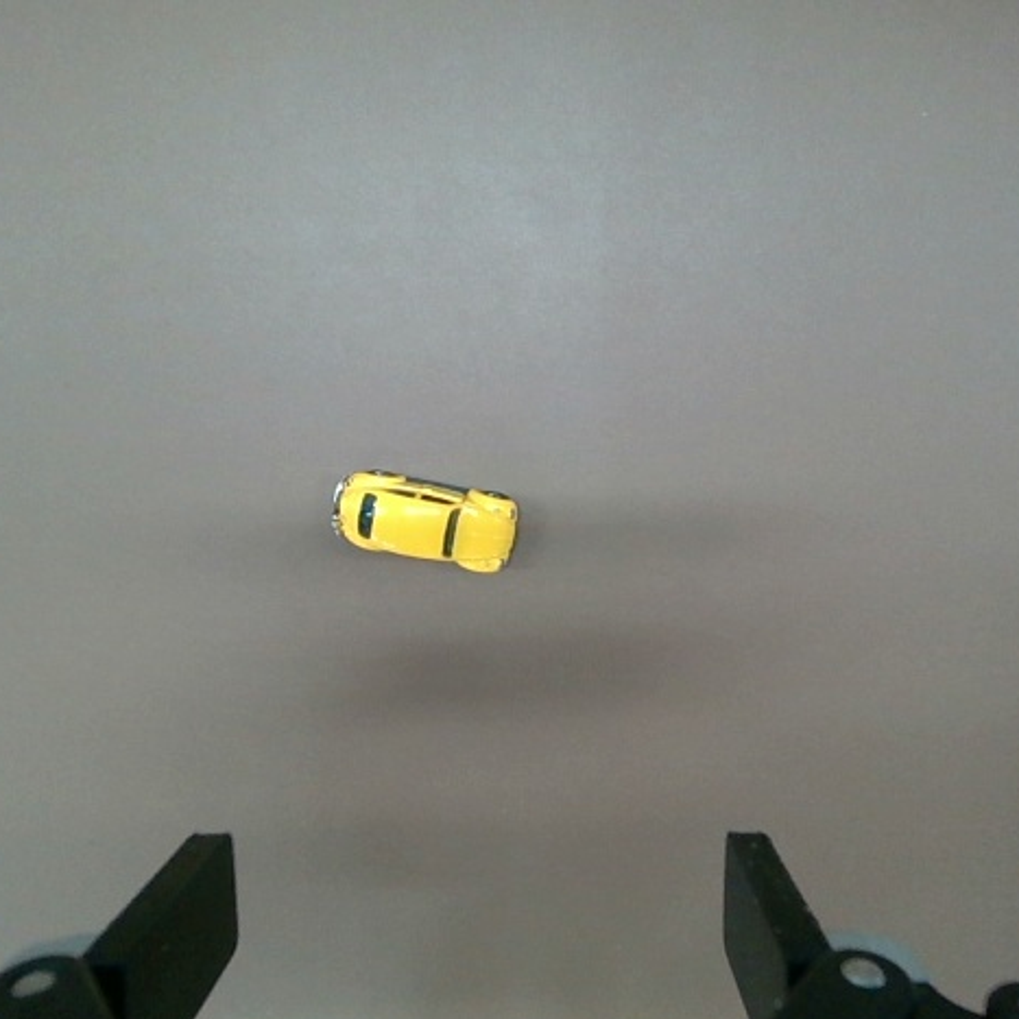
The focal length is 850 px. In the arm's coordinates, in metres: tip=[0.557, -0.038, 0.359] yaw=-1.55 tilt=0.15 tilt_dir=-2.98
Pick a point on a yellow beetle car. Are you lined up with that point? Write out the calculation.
Yellow beetle car: pixel (400, 513)
Spot straight below the gripper: (504, 502)
Offset right in the image ≈ -0.059 m
Offset up in the image ≈ -0.003 m
Image right, in the arm's axes = (cos(yaw), sin(yaw)) = (cos(-1.55), sin(-1.55)) = (0.021, -1.000)
Image up, in the arm's axes = (-sin(yaw), cos(yaw)) = (1.000, 0.021)
Move = offset right × image right + offset up × image up = -0.059 × (0.021, -1.000) + (-0.003) × (1.000, 0.021) = (-0.004, 0.059) m
New position = tip + move = (0.557, -0.038) + (-0.004, 0.059) = (0.553, 0.021) m
Length of the move = √((-0.004)² + 0.059²) = 0.059 m
Lined up (within 0.02 m)? 0.059 ≥ 0.02, so no
